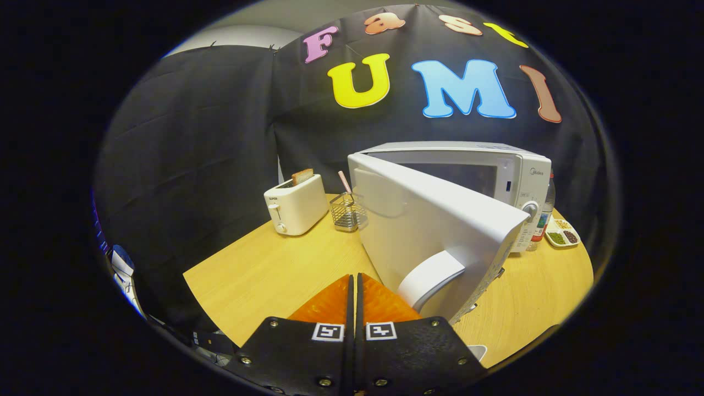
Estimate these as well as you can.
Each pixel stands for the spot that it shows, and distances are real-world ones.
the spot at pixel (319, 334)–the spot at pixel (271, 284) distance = 36.6 cm
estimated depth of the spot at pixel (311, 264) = 40.5 cm
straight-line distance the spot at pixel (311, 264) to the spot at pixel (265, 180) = 70.3 cm
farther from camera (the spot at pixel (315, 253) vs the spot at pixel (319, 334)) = the spot at pixel (315, 253)
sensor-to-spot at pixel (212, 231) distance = 64.8 cm
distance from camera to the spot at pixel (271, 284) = 34.5 cm
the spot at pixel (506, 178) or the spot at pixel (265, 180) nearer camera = the spot at pixel (506, 178)
